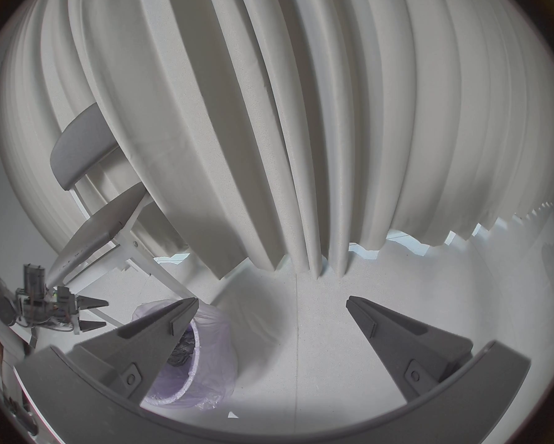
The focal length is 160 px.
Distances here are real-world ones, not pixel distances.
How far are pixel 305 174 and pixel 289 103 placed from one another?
0.120 m

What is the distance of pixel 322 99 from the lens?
0.675 ft

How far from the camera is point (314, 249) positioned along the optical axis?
411 millimetres

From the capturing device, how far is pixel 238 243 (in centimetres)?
57.9

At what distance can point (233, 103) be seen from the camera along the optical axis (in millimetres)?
266

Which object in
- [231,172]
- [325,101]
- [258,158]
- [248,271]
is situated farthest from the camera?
[248,271]

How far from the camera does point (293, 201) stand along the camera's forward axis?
1.115 feet

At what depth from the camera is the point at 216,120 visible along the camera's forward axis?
25.1cm

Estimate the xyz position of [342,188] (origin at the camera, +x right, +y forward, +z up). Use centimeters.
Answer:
(12.0, 27.7, 6.0)

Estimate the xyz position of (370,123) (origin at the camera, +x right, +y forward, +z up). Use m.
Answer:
(0.206, 0.285, 0.212)

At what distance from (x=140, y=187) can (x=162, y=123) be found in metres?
0.230

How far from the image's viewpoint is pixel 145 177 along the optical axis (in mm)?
309

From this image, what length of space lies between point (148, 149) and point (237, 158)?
8.67 inches

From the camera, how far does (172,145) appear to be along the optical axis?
318 mm

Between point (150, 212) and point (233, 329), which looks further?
point (150, 212)

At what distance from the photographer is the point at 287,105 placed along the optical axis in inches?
7.88

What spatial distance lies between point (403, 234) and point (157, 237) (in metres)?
1.096

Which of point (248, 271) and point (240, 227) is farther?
point (248, 271)

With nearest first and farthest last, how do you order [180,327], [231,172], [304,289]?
1. [180,327]
2. [231,172]
3. [304,289]

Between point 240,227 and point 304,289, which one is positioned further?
point 304,289

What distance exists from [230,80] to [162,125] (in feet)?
0.615

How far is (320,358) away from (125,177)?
947 mm

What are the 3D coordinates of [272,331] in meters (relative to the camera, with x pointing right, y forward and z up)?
(-0.012, 0.440, -0.338)
